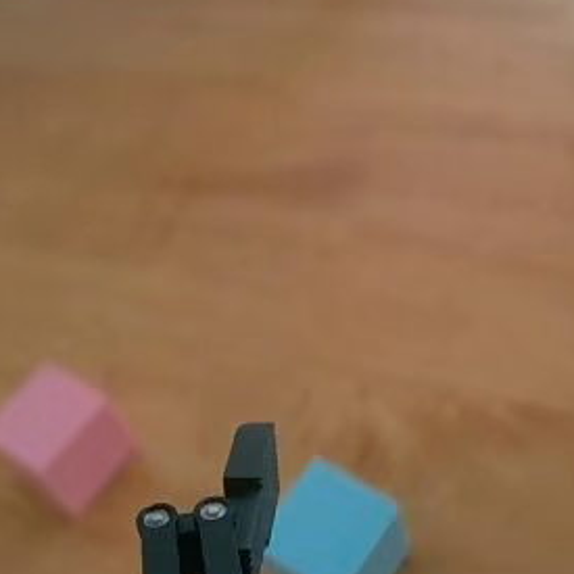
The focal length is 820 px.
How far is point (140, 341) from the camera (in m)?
0.32
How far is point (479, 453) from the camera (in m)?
0.27
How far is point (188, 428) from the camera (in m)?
0.29
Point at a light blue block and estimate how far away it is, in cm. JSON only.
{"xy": [339, 545], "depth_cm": 22.2}
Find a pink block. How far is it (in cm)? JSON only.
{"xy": [59, 431], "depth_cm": 25.5}
